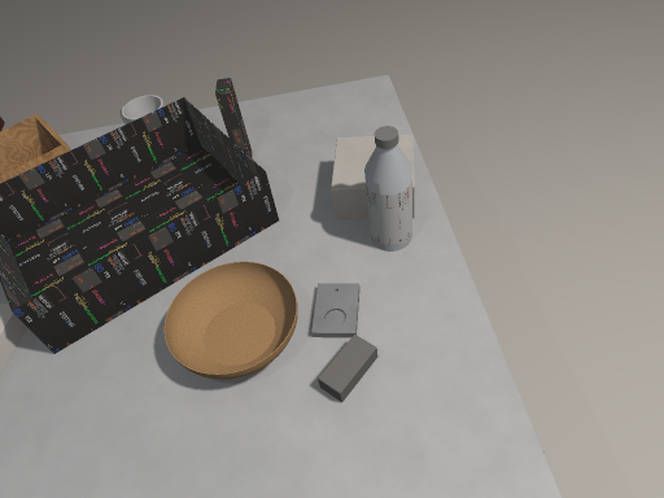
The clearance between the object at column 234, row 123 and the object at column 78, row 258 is 1.6 centimetres.
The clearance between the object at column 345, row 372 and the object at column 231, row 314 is 5.6 centimetres.
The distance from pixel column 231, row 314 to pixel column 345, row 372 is 19.4 centimetres.
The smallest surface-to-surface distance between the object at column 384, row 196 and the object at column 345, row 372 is 16.3 centimetres.
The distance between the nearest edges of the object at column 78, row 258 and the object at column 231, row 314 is 6.1 centimetres.
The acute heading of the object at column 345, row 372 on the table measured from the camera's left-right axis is 52°.
